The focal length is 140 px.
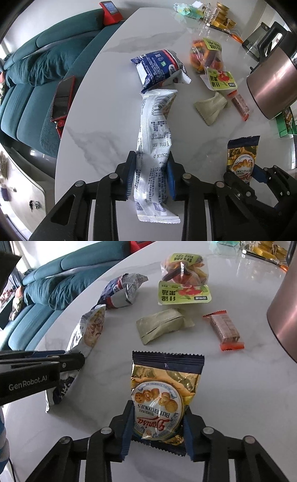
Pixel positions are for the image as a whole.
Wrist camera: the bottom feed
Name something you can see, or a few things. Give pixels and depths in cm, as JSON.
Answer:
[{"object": "cookie bag", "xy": [164, 394], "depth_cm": 10.2}]

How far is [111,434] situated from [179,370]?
0.065 m

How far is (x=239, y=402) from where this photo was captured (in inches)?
4.61

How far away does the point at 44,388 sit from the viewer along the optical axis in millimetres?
76

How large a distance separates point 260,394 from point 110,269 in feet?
1.353

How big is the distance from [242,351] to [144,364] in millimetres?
120

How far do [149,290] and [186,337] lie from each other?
12.1 cm

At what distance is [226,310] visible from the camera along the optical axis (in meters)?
0.181

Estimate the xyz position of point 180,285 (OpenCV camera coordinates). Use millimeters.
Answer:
(42, -103, 170)

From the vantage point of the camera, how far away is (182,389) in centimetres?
9.9

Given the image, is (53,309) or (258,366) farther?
(53,309)

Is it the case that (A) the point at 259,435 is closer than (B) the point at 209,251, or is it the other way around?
(A) the point at 259,435

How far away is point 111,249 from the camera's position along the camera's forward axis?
25.65 inches

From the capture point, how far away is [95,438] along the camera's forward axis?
0.068 m

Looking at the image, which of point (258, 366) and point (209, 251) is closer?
point (258, 366)

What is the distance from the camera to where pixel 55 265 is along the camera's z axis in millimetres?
886

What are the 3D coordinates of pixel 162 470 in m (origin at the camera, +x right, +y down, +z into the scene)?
(0.011, 0.096, 0.098)

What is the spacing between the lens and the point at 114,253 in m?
0.666
